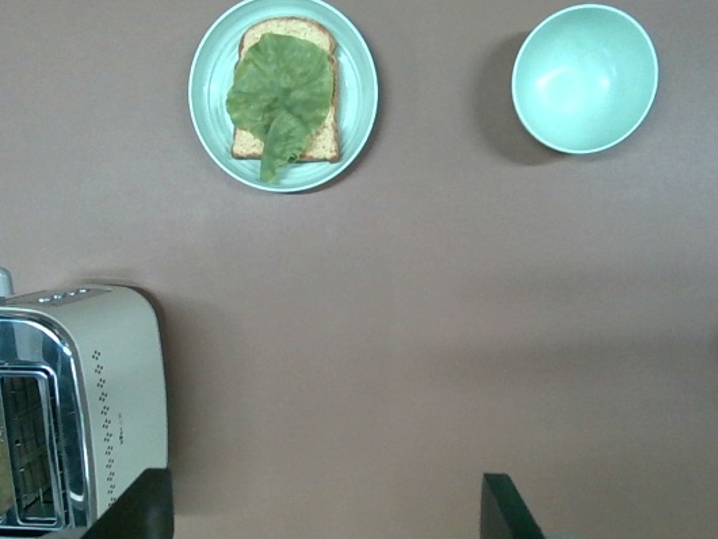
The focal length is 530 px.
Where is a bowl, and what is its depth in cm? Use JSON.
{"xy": [587, 64], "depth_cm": 52.9}
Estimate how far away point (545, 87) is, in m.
0.54
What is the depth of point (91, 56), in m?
0.57
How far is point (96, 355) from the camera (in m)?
0.48
